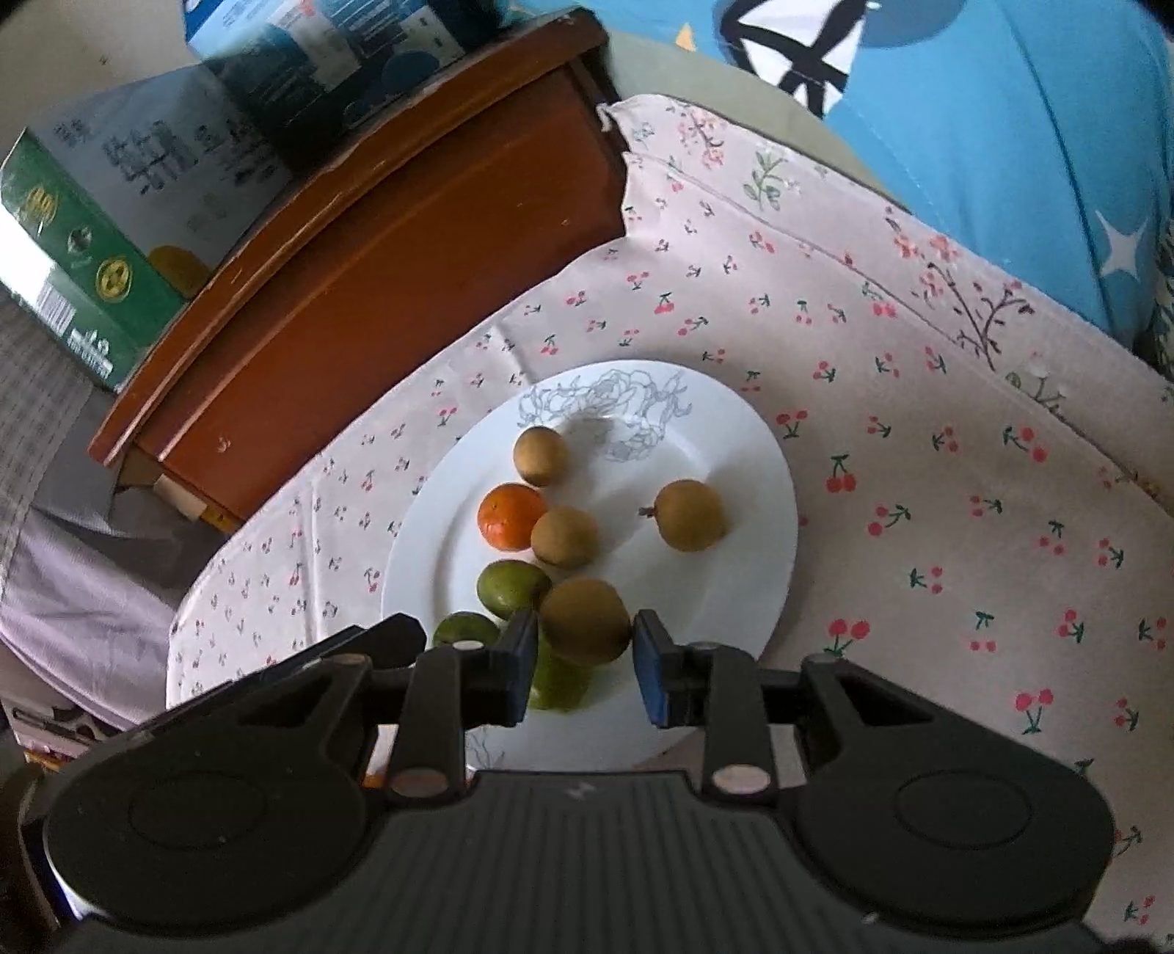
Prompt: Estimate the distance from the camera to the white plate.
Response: I'd say 25.9 centimetres.

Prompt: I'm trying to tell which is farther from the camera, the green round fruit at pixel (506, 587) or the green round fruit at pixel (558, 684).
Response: That's the green round fruit at pixel (506, 587).

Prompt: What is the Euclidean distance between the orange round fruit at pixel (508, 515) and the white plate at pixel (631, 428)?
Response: roughly 7.2 centimetres

